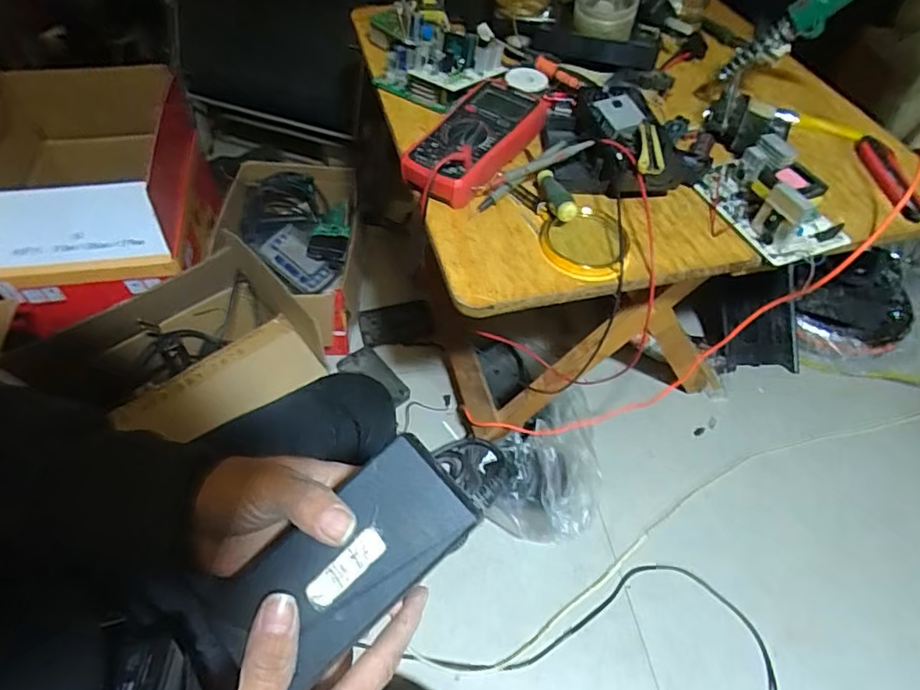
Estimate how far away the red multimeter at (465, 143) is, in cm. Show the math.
Edge pixels: (421, 193), (525, 93)
True size ~ 16.8 cm
Apparent size = sqrt((525 - 421)**2 + (193 - 93)**2) = 144 px
Focal length ~ 540 px
Depth = focal length * true size / apparent size = 540 * 16.8 / 144 = 63.0 cm
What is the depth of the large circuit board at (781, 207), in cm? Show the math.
Edge pixels: (741, 152), (827, 254)
True size ~ 14.9 cm
Apparent size = sqrt((827 - 741)**2 + (254 - 152)**2) = 133 px
Depth = focal length * true size / apparent size = 540 * 14.9 / 133 = 60.5 cm
